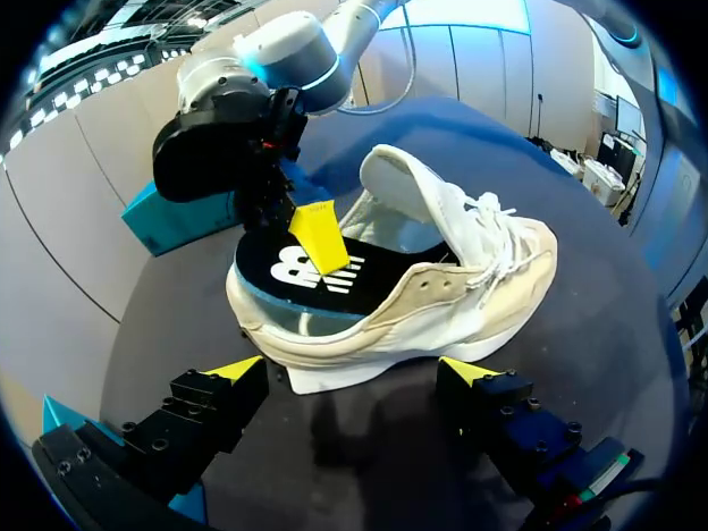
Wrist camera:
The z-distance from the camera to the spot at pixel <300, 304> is 11.8 cm.
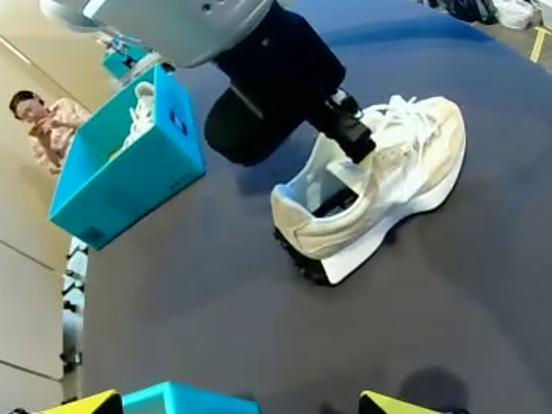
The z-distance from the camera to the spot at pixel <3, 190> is 174.9 cm.
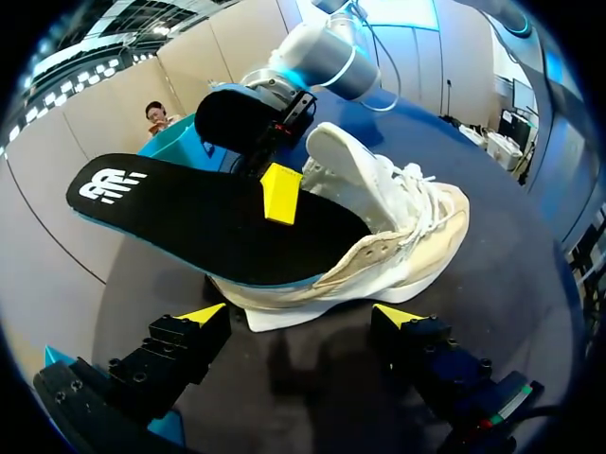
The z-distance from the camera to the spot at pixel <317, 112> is 56.5 cm.
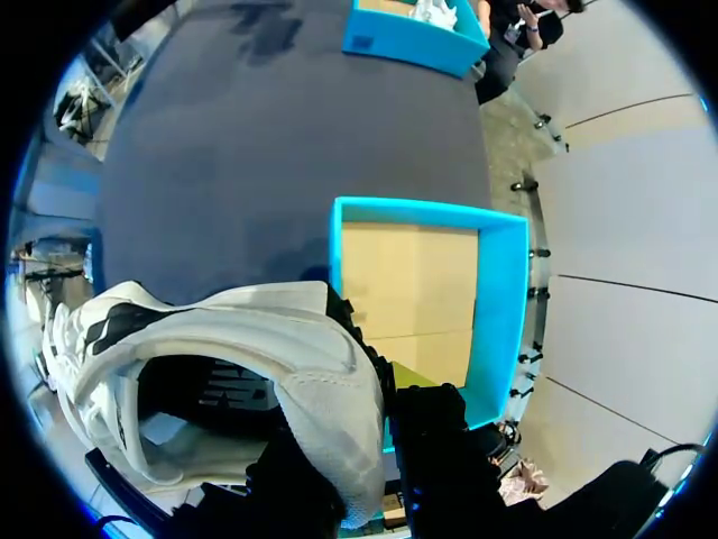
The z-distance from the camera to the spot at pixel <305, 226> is 37.9 cm.
